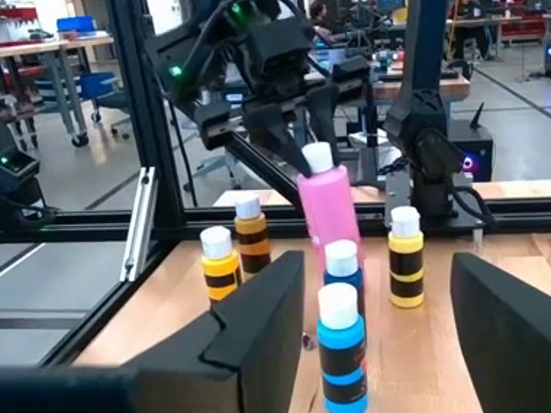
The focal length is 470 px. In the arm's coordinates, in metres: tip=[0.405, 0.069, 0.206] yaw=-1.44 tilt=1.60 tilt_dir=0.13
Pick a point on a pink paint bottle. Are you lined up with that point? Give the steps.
Pink paint bottle: at (328, 203)
Going straight down, the gripper lands: below the image
Offset right in the image ≈ -0.029 m
Offset up in the image ≈ 0.313 m
Image right, in the arm's axes = (cos(yaw), sin(yaw)) = (cos(-1.44), sin(-1.44)) = (0.130, -0.991)
Image up, in the arm's axes = (-sin(yaw), cos(yaw)) = (0.991, 0.130)
Move = offset right × image right + offset up × image up = -0.029 × (0.130, -0.991) + 0.313 × (0.991, 0.130) = (0.306, 0.069) m
New position = tip + move = (0.405, 0.069) + (0.306, 0.069) = (0.711, 0.138) m
Distance to move = √(0.306² + 0.069²) = 0.314 m
Lined up (within 0.02 m)? 0.314 ≥ 0.02, so no
